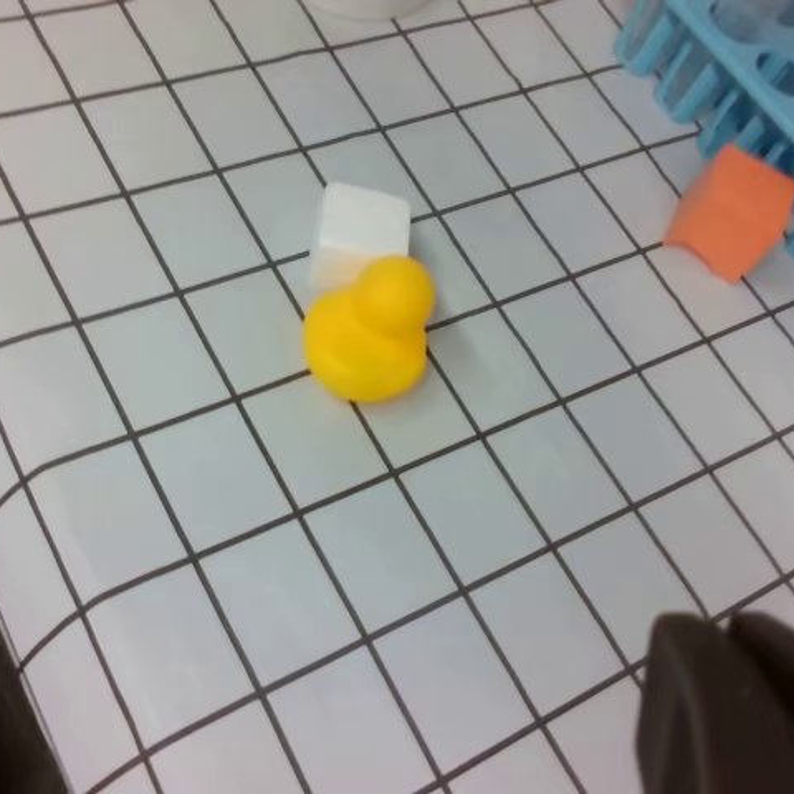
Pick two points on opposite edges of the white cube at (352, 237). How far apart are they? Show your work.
Real span ≈ 3.4 cm
Opposite edges: (316, 235), (408, 241)
Apparent span = sqrt((408 - 316)^2 + (241 - 235)^2) = 92 px
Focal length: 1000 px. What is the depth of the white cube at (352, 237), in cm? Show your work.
Depth = focal length * real span / apparent span = 1000 * 3.4 / 92 = 37.0 cm
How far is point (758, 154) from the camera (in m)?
0.46
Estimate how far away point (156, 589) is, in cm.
31.3
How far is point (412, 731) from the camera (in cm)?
31.5
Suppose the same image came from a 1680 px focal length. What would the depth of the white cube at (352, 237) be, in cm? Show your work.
Depth = focal length * real span / apparent span = 1680 * 3.4 / 92 = 62.1 cm
